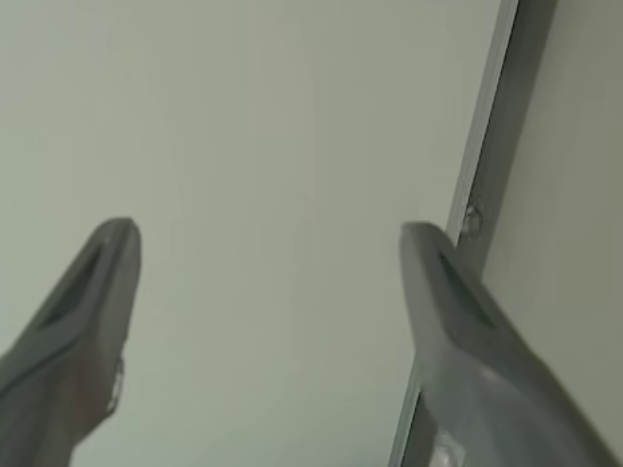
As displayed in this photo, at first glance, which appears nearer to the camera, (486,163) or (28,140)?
(28,140)

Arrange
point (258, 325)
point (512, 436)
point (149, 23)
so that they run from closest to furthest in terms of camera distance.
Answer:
point (512, 436) → point (149, 23) → point (258, 325)

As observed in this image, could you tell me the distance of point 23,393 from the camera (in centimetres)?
7.6

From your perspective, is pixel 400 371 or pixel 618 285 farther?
pixel 400 371

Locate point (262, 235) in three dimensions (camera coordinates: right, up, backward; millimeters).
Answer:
(-57, -2, -763)

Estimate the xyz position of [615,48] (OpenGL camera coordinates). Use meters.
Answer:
(0.295, 0.180, -0.658)

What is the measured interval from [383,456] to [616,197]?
20.53 inches

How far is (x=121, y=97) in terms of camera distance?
64.3 centimetres

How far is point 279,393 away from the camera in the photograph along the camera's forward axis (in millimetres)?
888

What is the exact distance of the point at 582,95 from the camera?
70.5cm

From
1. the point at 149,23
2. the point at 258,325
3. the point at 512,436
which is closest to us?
the point at 512,436

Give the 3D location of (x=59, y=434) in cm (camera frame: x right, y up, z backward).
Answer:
(-3.0, -2.4, -7.8)

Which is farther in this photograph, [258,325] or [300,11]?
[258,325]

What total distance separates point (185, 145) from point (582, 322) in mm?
453

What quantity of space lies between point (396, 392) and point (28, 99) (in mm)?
615

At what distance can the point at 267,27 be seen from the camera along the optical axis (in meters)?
0.647

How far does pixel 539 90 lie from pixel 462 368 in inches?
29.69

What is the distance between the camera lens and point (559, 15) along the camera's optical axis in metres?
0.734

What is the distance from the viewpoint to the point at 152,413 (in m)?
0.849

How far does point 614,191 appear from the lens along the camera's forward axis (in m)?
0.671

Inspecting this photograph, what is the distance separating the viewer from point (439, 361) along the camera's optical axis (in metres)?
0.089

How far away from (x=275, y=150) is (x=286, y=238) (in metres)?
0.112
